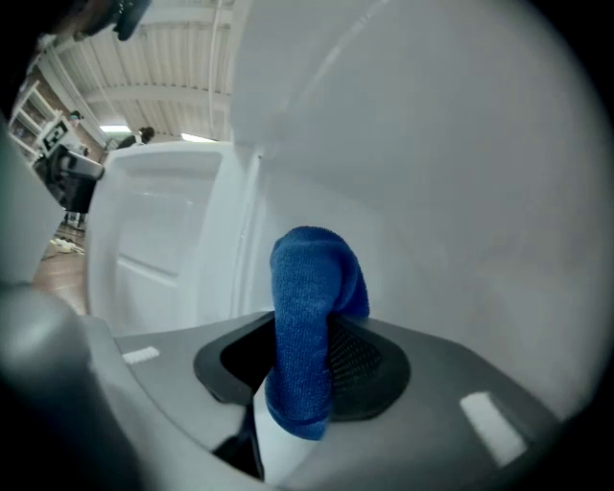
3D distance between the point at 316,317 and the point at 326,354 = 3.0 centimeters
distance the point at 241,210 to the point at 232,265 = 5.5 centimeters
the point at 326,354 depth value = 8.1 centimeters
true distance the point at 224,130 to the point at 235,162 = 376.2 centimeters
